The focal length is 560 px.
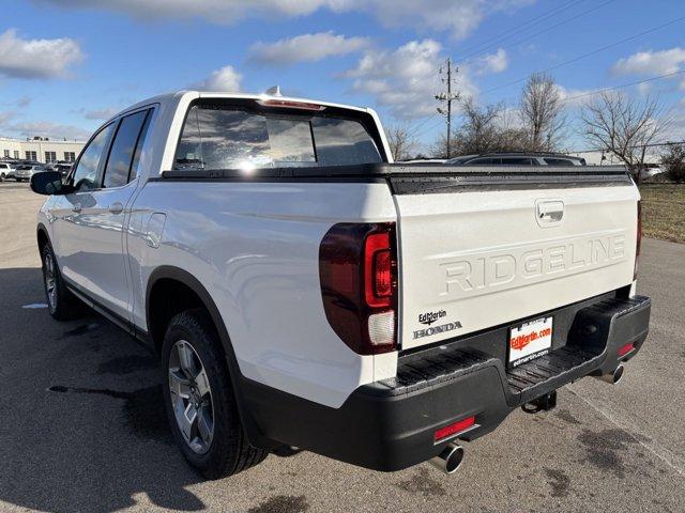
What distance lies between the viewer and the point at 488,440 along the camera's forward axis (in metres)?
3.28

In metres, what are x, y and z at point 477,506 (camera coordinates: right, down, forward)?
(0.65, 1.20, 2.68)

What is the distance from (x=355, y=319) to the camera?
1.97 meters

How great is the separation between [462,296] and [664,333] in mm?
4189

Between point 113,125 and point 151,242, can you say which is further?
point 113,125

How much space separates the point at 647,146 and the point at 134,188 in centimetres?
3691

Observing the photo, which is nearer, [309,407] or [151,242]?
[309,407]

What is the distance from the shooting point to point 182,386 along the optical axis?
10.1 ft

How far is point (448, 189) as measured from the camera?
217 centimetres

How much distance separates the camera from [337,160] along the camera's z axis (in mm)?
4379

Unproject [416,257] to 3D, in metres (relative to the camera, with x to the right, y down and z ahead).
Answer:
(0.27, 0.00, 2.04)

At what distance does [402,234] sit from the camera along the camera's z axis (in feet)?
6.54

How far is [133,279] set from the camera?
3.47 metres

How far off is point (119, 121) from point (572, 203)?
3.29 m

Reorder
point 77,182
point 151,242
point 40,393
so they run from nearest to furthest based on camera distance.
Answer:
point 151,242, point 40,393, point 77,182

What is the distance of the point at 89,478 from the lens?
290 centimetres

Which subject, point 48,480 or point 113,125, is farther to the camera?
point 113,125

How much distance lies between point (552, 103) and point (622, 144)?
11.3 meters

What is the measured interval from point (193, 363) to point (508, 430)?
193 centimetres

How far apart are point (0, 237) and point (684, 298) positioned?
13.7 meters

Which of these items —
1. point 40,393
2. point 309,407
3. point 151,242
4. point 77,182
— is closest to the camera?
point 309,407

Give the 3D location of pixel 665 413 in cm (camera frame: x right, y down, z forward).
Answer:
(212, 103, 367)

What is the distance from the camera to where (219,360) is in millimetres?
2627
